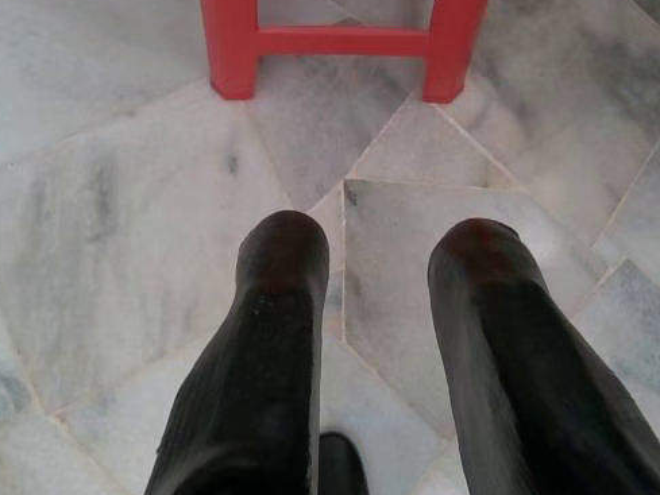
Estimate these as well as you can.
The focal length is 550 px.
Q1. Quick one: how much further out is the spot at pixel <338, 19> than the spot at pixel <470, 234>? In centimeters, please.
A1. Measured from the camera, the spot at pixel <338, 19> sits behind the spot at pixel <470, 234> by 67.2 cm.

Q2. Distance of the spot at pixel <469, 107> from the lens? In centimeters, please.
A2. The camera's distance to the spot at pixel <469, 107> comes out to 74.3 cm.

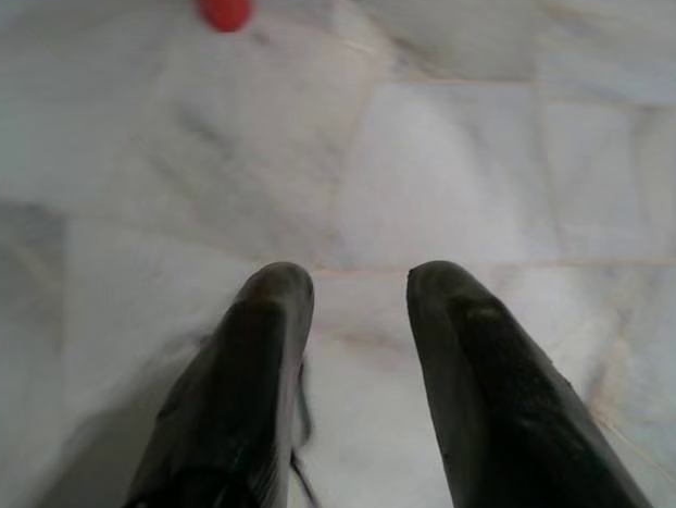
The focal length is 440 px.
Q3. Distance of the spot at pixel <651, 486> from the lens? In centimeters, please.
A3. The camera's distance to the spot at pixel <651, 486> comes out to 65.6 cm.

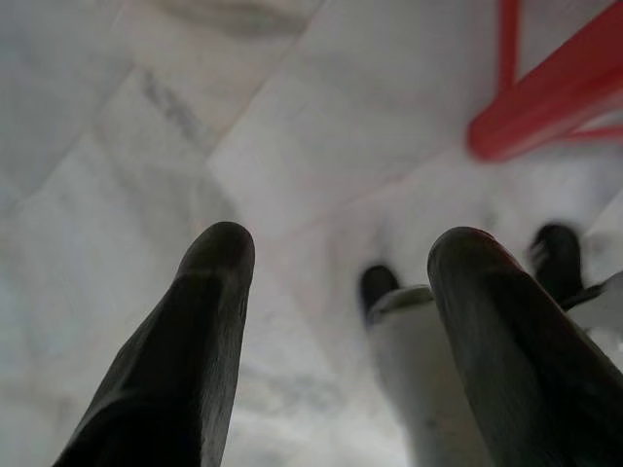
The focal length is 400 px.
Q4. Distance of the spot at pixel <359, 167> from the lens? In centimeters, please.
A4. The camera's distance to the spot at pixel <359, 167> comes out to 63.3 cm.

